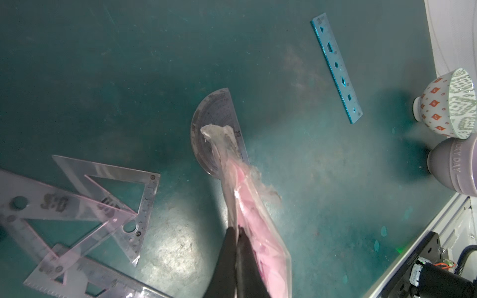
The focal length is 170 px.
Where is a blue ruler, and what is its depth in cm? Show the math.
Location: (320, 23)
Endpoints: (317, 16), (356, 120)
Apparent size = √((356 - 317)² + (120 - 16)²) = 111 px
True size ≈ 15.6 cm
Depth = focal length × true size / apparent size = 170 × 15.6 / 111 = 23.9 cm
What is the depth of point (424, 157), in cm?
34.8
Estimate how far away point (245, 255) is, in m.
0.073
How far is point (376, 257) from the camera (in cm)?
28.3
